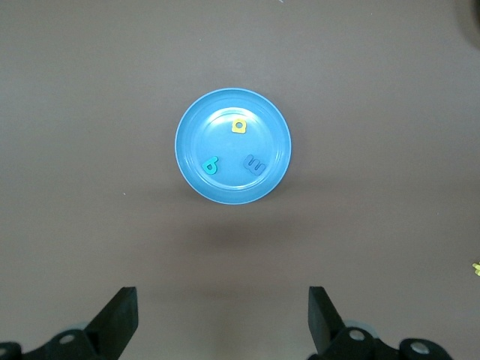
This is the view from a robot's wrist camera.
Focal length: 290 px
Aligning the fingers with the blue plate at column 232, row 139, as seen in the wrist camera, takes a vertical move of 11 centimeters up.
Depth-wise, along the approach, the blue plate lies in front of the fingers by 36 centimeters.
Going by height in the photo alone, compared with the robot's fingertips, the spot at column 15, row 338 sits lower.
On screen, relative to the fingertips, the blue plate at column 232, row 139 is higher.
